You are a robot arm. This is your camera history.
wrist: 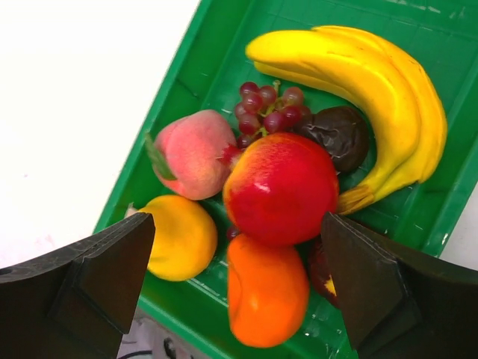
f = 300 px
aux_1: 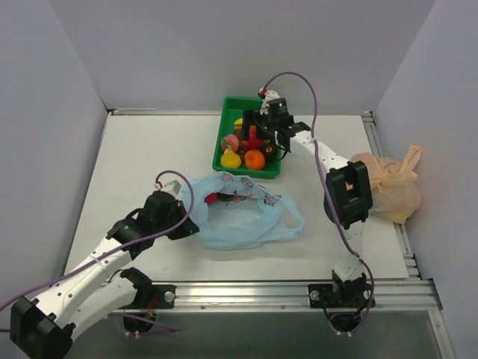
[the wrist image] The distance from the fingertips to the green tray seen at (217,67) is 198 millimeters.
